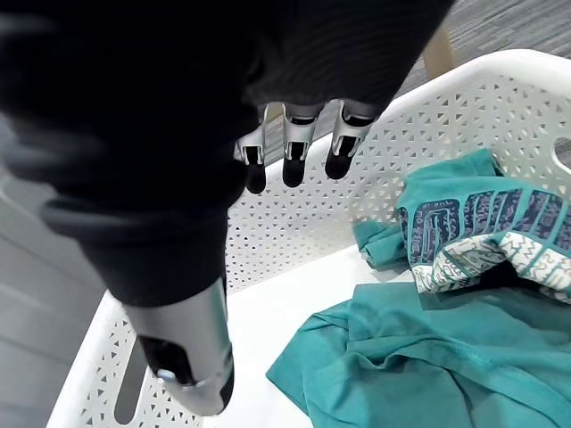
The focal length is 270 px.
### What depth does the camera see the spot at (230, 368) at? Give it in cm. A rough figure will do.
9

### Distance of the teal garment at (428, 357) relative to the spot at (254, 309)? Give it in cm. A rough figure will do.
20

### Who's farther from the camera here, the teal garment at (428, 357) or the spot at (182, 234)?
teal garment at (428, 357)

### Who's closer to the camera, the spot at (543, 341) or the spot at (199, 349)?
spot at (199, 349)

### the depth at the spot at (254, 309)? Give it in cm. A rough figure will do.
35

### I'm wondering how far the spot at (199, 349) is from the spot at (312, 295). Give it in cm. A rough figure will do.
25

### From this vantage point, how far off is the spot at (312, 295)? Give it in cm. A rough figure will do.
32

